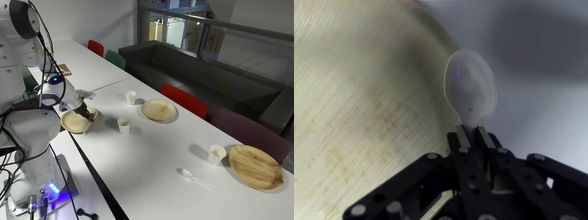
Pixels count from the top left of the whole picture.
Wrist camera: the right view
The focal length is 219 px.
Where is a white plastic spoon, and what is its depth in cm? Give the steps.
Position in the image: (470, 84)
Edges: (447, 102), (491, 72)
Size in the image = sqrt((491 - 447)**2 + (102 - 72)**2) = 53 px
Physical size ~ 4.1 cm
Distance = focal length * physical size / size in the image = 219 * 4.1 / 53 = 16.9 cm
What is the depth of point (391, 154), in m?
0.207
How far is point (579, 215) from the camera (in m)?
0.072
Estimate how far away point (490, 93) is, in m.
0.170
